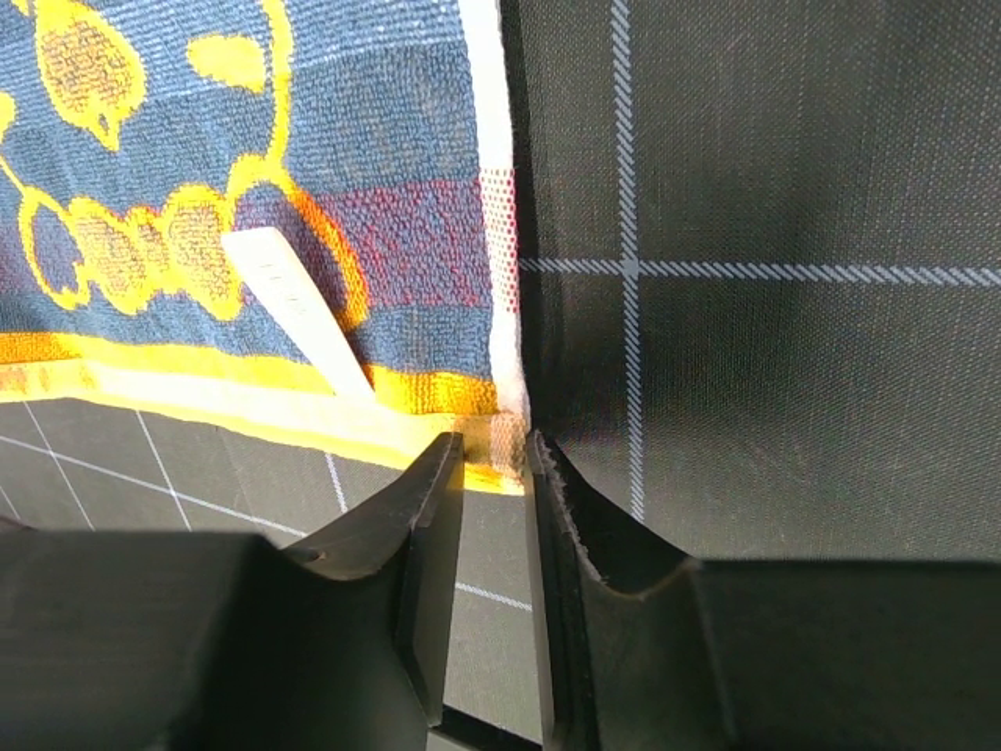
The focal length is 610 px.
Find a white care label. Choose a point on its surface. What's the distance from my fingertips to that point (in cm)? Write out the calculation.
Where the fingertips would meet: pixel (491, 449), depth: about 14.9 cm
White care label: pixel (269, 266), depth: about 15.0 cm
Forward = object depth - fingertip depth = 15.0 - 14.9 = 0.1 cm
Right of the fingertips: about -5.5 cm
Down from the fingertips: about -4.5 cm
Distance = sqrt(forward^2 + right^2 + down^2) = sqrt(0.1^2 + (-5.5)^2 + (-4.5)^2) = 7.1 cm
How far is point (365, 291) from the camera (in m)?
0.15
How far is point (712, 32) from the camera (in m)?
0.10
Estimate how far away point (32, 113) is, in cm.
17.9
